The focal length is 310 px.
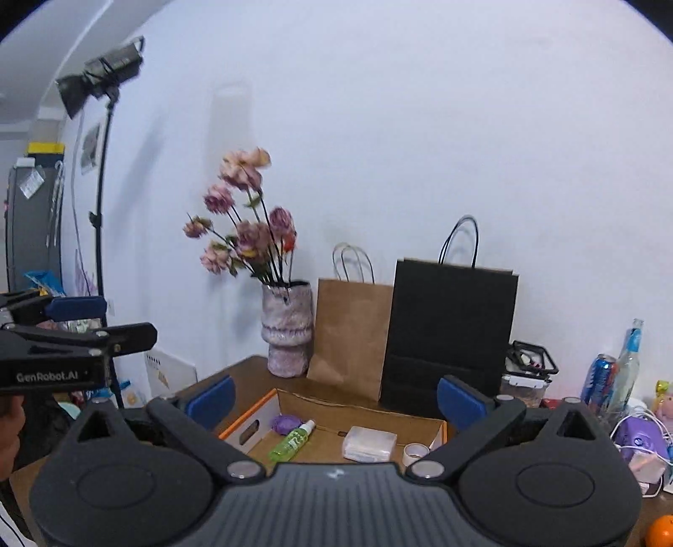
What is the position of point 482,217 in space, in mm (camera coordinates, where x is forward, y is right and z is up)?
(621, 317, 190)

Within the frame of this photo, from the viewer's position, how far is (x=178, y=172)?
1.010 metres

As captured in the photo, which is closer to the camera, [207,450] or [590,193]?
[207,450]

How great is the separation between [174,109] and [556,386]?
1.606 meters

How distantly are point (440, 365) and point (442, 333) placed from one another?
0.218 ft

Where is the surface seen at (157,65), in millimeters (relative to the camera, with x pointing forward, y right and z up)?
(997, -885, 1165)

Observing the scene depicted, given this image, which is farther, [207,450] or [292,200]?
[292,200]

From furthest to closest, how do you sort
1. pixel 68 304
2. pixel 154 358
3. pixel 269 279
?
pixel 154 358 > pixel 269 279 > pixel 68 304

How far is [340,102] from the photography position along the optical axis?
0.702m

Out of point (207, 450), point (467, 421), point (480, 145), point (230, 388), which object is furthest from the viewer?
point (480, 145)

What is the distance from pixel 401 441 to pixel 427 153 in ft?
2.011

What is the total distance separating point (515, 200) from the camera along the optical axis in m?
0.578

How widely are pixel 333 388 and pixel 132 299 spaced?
1154mm

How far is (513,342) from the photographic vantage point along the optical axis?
1.938 feet

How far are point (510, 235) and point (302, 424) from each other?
0.585 metres

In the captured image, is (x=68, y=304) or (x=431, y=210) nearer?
(x=68, y=304)

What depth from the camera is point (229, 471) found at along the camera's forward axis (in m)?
0.054

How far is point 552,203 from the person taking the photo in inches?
21.29

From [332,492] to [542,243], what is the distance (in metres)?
0.705

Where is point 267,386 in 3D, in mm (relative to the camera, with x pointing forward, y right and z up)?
(739, -174, -205)

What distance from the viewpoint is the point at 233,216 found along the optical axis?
910 millimetres

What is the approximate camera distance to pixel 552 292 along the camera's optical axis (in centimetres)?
57.7

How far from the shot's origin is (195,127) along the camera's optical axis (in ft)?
3.079
